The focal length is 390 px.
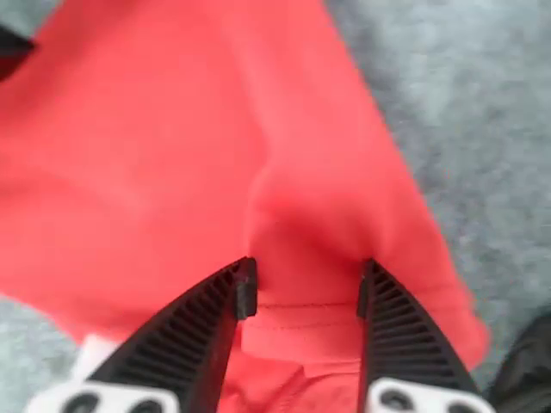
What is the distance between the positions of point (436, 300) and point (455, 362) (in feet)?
0.197

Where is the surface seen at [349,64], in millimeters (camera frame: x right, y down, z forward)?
(21, -44, 120)

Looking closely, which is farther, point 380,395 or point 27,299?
point 27,299

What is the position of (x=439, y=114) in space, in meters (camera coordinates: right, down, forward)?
(0.056, -0.033, 0.141)

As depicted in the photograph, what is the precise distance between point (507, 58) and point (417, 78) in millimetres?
31

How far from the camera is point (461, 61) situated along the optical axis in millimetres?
134

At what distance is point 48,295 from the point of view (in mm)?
146

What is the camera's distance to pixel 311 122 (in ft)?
0.403

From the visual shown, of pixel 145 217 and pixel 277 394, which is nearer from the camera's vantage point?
pixel 145 217

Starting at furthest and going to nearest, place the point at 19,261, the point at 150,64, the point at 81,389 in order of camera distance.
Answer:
the point at 19,261 > the point at 150,64 > the point at 81,389

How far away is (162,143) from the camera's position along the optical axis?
12.7cm

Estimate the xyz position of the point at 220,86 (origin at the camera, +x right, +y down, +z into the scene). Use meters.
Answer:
(-0.020, -0.038, 0.122)

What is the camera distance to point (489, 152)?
0.481 ft

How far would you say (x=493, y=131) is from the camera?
144 mm

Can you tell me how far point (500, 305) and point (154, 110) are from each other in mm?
163

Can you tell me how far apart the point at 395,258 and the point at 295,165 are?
0.160ft

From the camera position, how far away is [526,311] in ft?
0.572

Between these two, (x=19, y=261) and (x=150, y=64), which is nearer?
(x=150, y=64)

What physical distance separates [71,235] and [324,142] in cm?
9.4

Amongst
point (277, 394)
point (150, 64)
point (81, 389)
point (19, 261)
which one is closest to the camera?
point (81, 389)

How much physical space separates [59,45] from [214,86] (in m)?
0.048

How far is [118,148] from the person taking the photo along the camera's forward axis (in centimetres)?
12.7

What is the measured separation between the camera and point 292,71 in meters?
0.119
